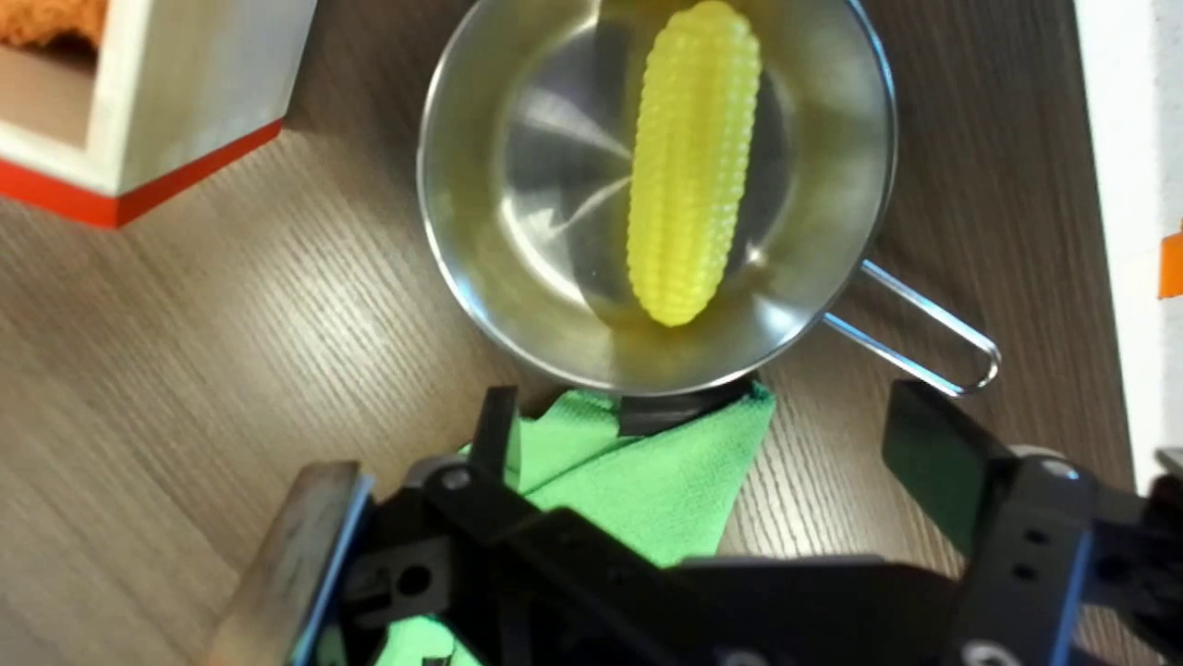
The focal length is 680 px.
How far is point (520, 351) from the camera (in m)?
0.208
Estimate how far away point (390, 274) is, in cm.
21.9
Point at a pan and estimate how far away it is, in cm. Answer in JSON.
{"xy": [476, 213], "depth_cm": 20.3}
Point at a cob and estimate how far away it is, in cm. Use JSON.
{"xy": [694, 166], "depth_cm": 18.6}
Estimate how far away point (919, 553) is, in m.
0.299
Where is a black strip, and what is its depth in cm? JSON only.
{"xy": [675, 413], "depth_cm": 23.9}
